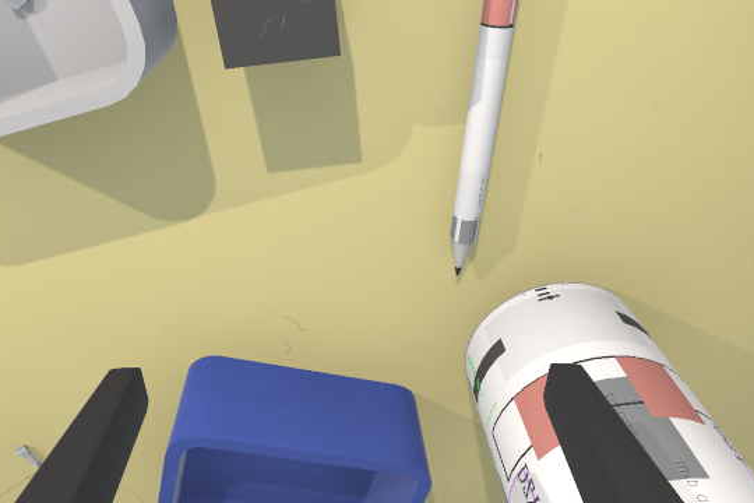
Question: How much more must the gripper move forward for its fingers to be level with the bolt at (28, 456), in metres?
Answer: Looks like 0.113 m.

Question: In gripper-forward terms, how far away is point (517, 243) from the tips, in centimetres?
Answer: It's 12.2 cm.

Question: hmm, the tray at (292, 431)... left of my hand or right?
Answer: Pretty sure it's left.

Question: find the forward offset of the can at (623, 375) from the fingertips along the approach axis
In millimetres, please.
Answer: 66 mm forward.

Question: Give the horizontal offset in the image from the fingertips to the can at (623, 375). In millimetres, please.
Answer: Should be 91 mm right.

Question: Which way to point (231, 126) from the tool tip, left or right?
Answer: left

